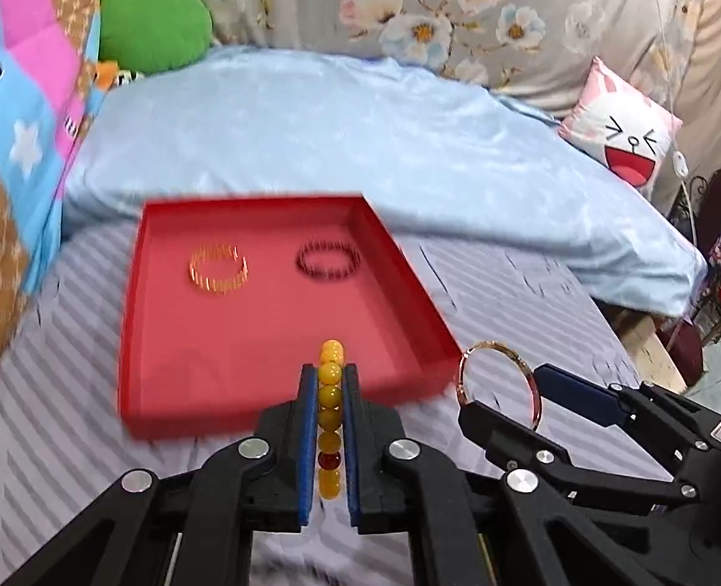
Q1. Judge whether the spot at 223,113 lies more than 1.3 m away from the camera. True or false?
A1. false

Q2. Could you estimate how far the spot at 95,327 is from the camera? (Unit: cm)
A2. Around 27.2 cm.

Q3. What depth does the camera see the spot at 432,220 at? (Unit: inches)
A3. Close to 18.2 in.

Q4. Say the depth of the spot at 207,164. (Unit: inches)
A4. Its depth is about 16.6 in.

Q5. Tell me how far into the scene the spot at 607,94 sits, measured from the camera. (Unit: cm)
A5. It's about 90.6 cm away.

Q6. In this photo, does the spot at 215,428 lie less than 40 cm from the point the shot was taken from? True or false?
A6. true

